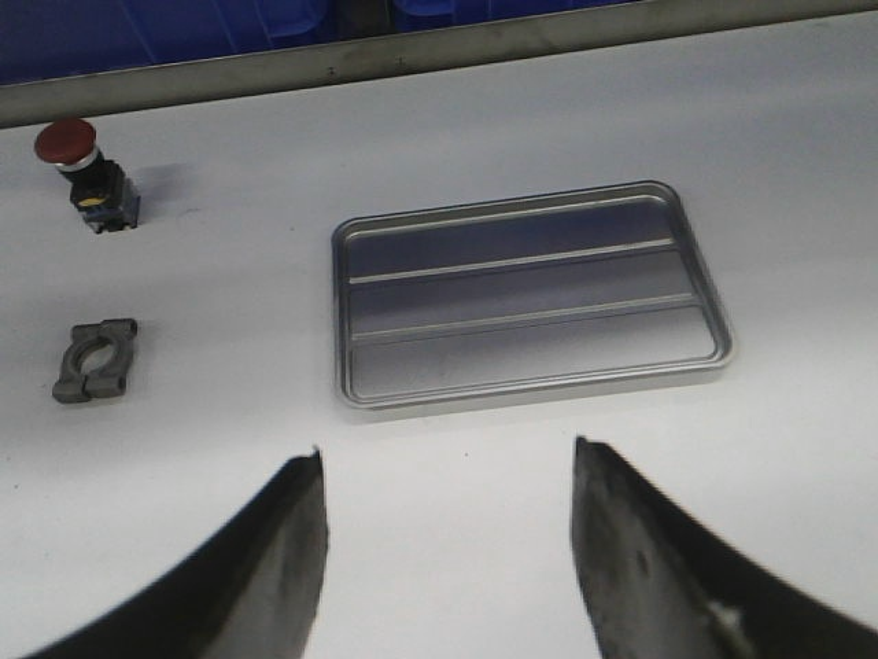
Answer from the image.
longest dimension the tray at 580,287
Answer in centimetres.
23.2 cm
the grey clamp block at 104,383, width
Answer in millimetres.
42 mm
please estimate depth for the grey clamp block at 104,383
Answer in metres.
0.403 m
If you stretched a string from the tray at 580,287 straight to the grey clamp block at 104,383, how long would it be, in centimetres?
29.4 cm
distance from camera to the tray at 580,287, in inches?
16.7 in
